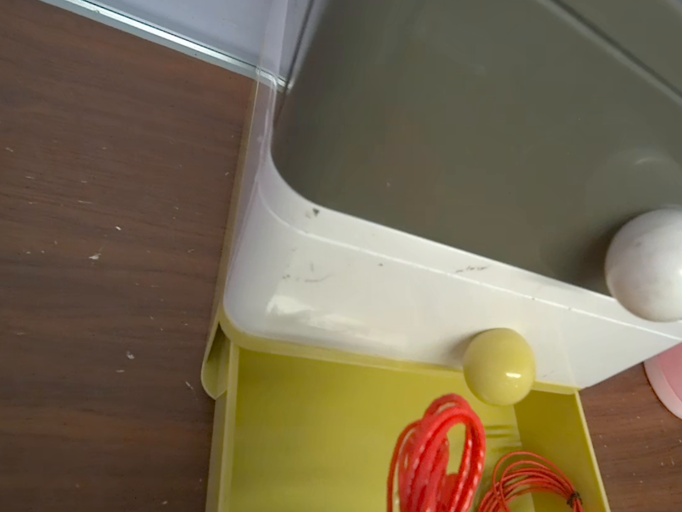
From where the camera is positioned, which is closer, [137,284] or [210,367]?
[210,367]

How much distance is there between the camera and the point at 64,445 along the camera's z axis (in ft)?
0.640

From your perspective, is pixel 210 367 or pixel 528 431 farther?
pixel 528 431

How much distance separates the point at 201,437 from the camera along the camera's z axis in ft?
0.694

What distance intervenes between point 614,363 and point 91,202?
28.4 centimetres

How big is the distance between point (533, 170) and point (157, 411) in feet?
0.636

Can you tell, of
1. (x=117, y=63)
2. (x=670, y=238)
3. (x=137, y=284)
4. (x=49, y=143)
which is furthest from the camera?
(x=117, y=63)

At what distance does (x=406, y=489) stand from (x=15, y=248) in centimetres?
22.1

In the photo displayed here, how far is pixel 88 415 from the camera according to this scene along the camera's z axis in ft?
0.668

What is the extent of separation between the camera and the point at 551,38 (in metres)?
0.072

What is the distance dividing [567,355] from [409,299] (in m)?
0.093

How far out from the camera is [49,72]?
298 mm

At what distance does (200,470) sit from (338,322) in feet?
0.348

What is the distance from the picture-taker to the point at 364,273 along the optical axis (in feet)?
0.425

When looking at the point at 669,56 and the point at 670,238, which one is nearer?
the point at 669,56

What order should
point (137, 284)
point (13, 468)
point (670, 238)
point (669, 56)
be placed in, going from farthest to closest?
point (137, 284)
point (13, 468)
point (670, 238)
point (669, 56)

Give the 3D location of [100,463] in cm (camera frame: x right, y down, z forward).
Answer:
(-9.7, 8.2, 19.5)

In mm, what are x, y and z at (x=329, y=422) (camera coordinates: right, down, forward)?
(-5, 81, 216)

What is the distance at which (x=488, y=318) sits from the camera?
14.9cm

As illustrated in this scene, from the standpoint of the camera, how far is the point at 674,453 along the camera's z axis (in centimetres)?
31.9

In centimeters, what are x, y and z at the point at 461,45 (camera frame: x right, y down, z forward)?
(2.2, -3.4, 7.5)

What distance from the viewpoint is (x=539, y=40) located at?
0.236 feet

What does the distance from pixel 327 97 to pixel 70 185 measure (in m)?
0.220
